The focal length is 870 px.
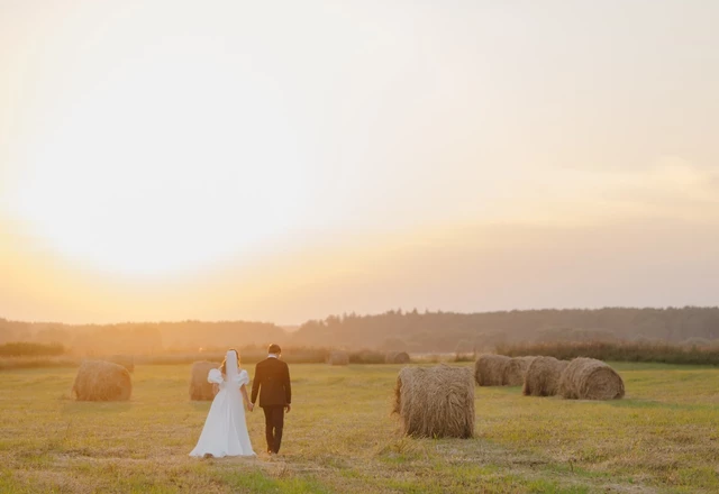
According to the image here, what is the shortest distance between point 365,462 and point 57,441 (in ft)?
20.6

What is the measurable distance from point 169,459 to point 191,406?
1349cm

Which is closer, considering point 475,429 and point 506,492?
point 506,492

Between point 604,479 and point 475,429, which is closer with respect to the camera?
point 604,479

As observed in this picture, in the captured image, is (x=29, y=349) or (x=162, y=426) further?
(x=29, y=349)

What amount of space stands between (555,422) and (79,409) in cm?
1491

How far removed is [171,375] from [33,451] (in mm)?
31460

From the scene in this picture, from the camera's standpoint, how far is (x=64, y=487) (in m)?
11.6

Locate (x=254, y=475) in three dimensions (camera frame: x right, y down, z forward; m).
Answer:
(-1.52, 3.31, 12.53)

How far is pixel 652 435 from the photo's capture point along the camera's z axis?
1672 centimetres

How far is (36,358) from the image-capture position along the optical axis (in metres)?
54.7

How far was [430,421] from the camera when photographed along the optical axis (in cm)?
1783

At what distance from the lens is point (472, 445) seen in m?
16.4

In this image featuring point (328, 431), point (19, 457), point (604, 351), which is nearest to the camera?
point (19, 457)

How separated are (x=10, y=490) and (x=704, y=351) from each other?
154 ft

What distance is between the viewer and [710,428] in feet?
57.8

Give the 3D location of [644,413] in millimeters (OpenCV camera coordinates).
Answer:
(7043, 4126, 21406)

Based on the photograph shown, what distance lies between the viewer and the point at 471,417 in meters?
17.9

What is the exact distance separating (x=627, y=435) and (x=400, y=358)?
143ft

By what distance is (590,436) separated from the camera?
1703 centimetres

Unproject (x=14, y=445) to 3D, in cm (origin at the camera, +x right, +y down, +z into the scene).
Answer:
(-646, 371, 1619)

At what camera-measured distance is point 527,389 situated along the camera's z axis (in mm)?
31391

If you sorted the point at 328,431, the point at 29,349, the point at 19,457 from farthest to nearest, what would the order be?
the point at 29,349 > the point at 328,431 > the point at 19,457
